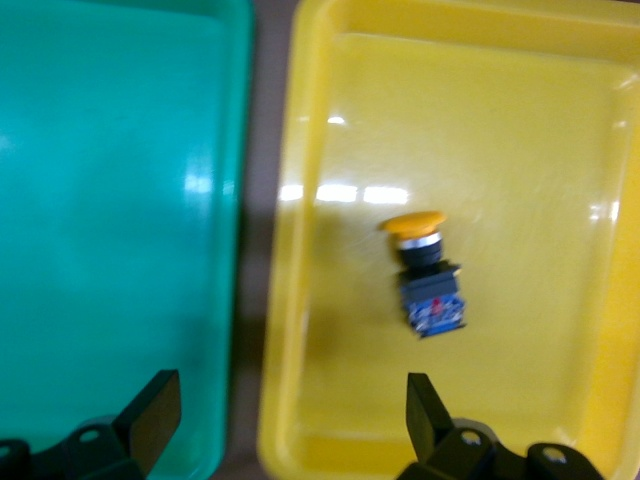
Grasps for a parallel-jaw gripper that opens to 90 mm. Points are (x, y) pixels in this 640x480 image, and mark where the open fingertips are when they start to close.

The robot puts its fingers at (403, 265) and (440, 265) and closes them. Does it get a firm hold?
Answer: No

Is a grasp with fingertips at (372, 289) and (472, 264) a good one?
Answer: Yes

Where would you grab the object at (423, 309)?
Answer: [[376, 278], [467, 263]]

